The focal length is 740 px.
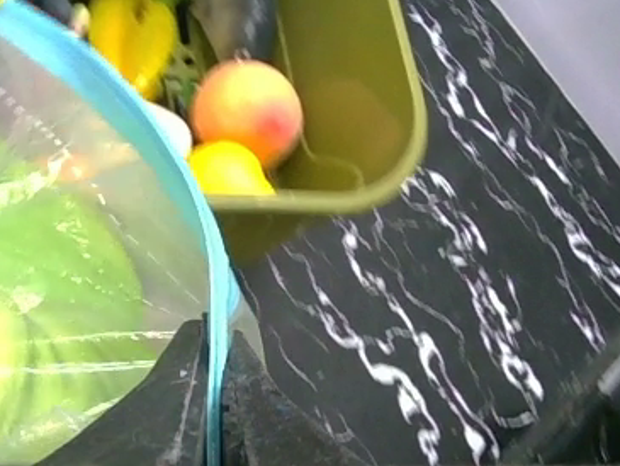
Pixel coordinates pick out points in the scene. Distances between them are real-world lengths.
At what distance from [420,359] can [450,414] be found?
0.149 feet

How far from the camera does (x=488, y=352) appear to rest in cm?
59.8

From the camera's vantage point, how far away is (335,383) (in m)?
0.521

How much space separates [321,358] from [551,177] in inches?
12.57

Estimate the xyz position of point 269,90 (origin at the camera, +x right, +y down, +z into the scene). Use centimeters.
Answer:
(-2.7, -8.9, 46.7)

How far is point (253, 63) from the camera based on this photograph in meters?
0.480

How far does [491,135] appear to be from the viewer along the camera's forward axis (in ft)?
2.288

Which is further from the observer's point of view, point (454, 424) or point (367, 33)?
point (454, 424)

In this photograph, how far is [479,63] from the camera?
72.7 cm

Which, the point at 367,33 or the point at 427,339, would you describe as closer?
the point at 367,33

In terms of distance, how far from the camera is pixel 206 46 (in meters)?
0.546

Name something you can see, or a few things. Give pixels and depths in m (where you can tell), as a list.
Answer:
- peach [245, 109]: 0.460 m
- light-blue zipper [150, 148]

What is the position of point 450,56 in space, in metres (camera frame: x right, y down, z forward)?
(0.130, -0.165, 0.712)

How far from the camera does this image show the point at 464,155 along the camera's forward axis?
67.0cm

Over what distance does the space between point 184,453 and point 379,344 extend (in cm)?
47.5

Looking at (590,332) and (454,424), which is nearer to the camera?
(454,424)

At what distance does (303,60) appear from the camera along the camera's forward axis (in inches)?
20.39

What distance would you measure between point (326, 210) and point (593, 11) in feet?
1.724
